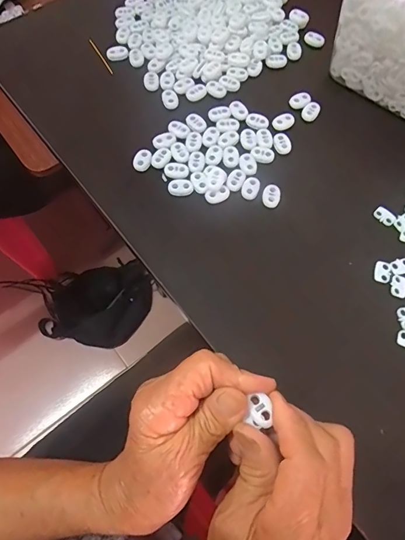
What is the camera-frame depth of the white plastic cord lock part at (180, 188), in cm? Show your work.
Edge pixels: (167, 188), (193, 188)
Real size across the line of sight ≈ 2.4 cm
Apparent size = 193 - 167 = 26 px
Focal length ≈ 380 px
Distance = focal length * real size / apparent size = 380 * 2.4 / 26 = 35.1 cm
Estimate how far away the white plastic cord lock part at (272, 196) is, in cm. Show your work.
Edge pixels: (271, 184), (271, 209)
Real size across the line of sight ≈ 2.2 cm
Apparent size = 209 - 184 = 25 px
Distance = focal length * real size / apparent size = 380 * 2.2 / 25 = 33.4 cm
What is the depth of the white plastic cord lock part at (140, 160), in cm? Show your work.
Edge pixels: (142, 149), (142, 172)
Real size across the line of sight ≈ 2.1 cm
Apparent size = 172 - 149 = 23 px
Distance = focal length * real size / apparent size = 380 * 2.1 / 23 = 34.7 cm
